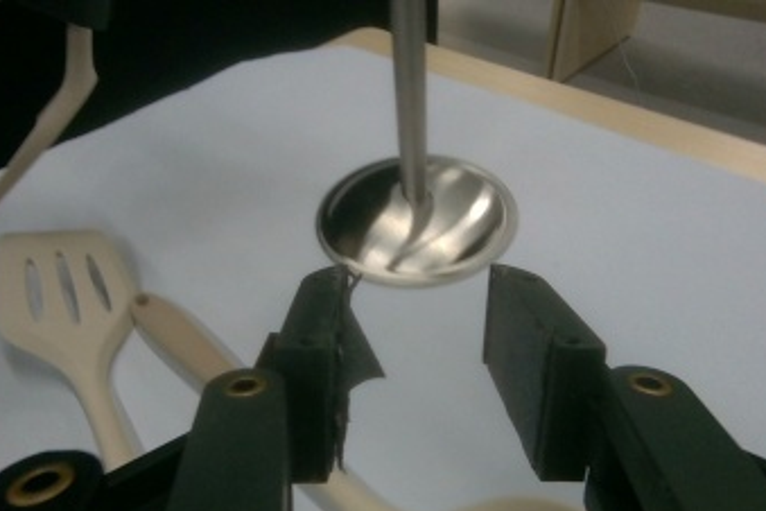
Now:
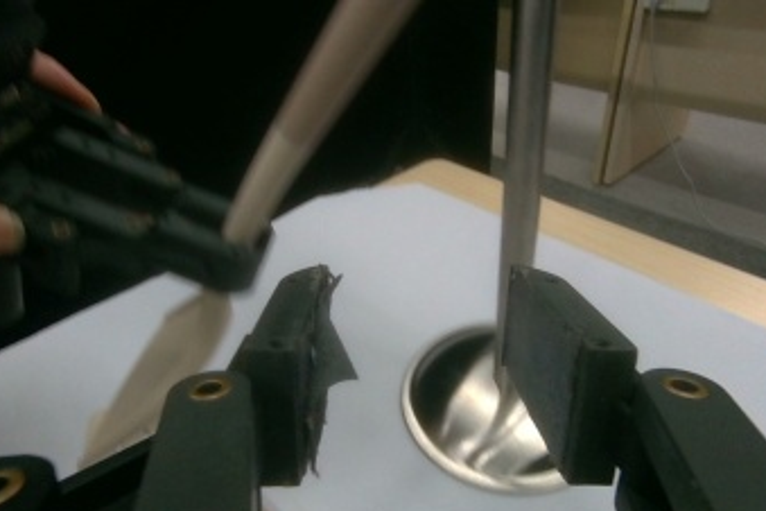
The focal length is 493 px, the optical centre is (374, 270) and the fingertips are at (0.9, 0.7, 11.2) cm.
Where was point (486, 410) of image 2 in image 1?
[402, 230]
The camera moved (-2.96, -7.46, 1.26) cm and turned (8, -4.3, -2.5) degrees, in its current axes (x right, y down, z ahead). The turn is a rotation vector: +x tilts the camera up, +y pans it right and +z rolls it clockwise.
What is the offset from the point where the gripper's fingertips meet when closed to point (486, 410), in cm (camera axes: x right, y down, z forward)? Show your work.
Match in image 1: (402, 230)
Lens distortion: small
With the camera's turn undone = (402, 230) rotated by (-8, 4.3, 2.5) degrees = (440, 301)
Shift in y = 301 - 410 = -109 px
Pixels from centre = 301 - 270 = 31 px
Depth = (focal length * move down - pixels from centre * move ahead) / shift = (493 * (-7.46) - 31 * 1.26) / (-109) = (-3677.78 - 39.06) / (-109) = -3716.84 / (-109) = 34.1 cm
Right of the camera = (x - centre x) * depth / focal length = (486 - 374) * 34.1 / 493 = 7.7 cm
Down from the camera = (y - centre y) * depth / focal length = (410 - 270) * 34.1 / 493 = 9.7 cm
Offset = (right, down, depth) - fingertips = (7.7, 9.7, 34.1) - (0.9, 0.7, 11.2) = (6.8, 9.0, 22.9) cm
Between the fingers? no
